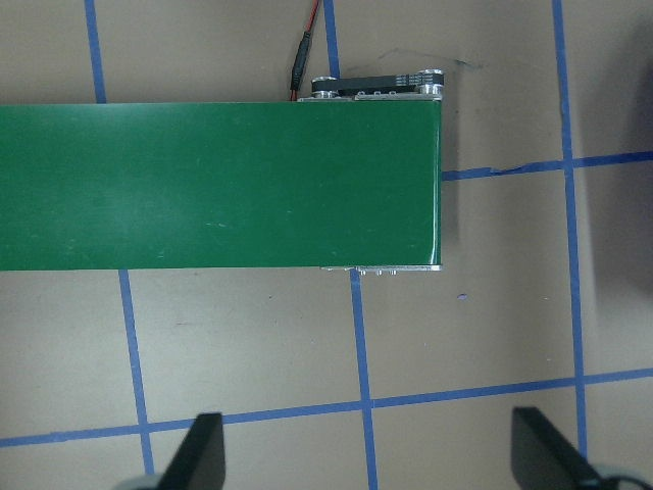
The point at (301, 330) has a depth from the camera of five hundred fifteen millimetres.
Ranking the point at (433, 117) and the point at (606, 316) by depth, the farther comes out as the point at (606, 316).
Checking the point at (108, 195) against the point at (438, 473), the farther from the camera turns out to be the point at (438, 473).
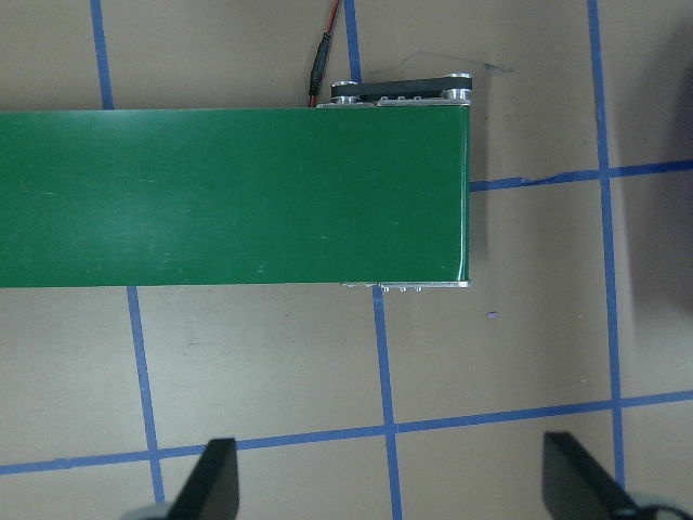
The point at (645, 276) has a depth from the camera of five hundred seventeen millimetres.
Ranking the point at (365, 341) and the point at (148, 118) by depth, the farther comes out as the point at (365, 341).
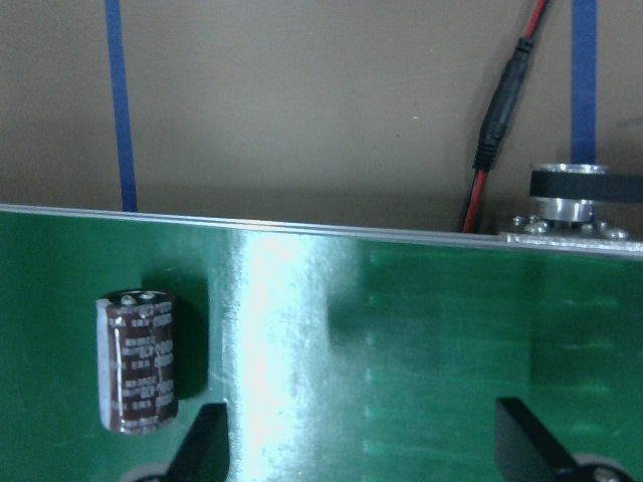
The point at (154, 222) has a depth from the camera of two hundred millimetres.
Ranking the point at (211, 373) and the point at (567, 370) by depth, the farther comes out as the point at (211, 373).
